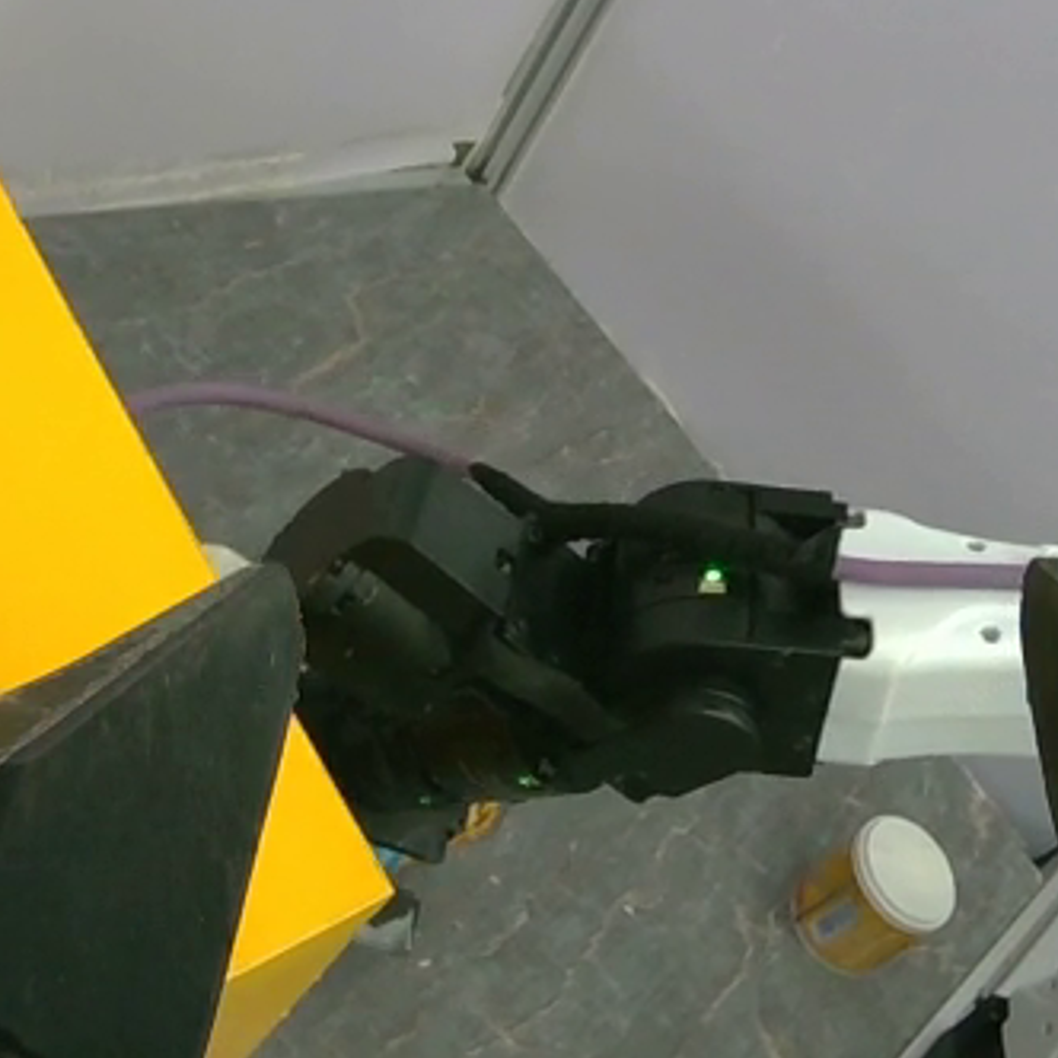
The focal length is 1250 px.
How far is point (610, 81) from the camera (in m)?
1.01
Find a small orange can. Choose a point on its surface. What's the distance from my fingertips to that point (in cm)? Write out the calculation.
Where the fingertips would meet: pixel (652, 586), depth ≈ 14.9 cm
Small orange can: pixel (871, 887), depth ≈ 67.4 cm
Forward = object depth − fingertip depth = 67.4 − 14.9 = 52.5 cm
Right of the fingertips ≈ 11.0 cm
Down from the fingertips ≈ 23.2 cm
Total distance = √(forward² + right² + down²) = √(52.5² + 11.0² + 23.2²) = 58.4 cm
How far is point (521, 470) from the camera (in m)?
0.85
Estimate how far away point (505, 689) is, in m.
0.35
